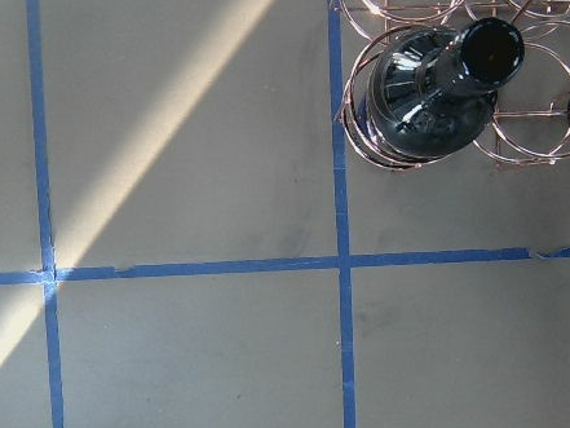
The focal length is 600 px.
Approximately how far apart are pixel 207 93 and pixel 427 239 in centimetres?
21.6

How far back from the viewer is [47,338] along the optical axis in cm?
50.2

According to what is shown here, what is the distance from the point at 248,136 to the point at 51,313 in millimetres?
221

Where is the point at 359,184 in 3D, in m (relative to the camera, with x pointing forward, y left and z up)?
(0.491, -0.062, 0.024)

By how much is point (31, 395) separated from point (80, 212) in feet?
0.523

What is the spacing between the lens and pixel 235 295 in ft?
1.627

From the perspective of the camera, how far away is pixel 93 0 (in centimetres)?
49.6

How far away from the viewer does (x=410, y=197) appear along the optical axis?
0.490 meters

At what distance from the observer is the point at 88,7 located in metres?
0.496

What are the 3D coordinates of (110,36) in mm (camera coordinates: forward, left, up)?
(496, 141, 143)

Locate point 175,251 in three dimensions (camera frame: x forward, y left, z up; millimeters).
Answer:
(497, 91, -31)

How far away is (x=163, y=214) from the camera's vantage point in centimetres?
49.7

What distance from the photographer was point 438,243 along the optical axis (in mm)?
490

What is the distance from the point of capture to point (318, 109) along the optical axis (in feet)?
1.613

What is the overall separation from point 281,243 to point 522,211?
0.202 m

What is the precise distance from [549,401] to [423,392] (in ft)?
0.353

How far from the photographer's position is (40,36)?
49.8 centimetres

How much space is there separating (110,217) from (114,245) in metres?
0.023
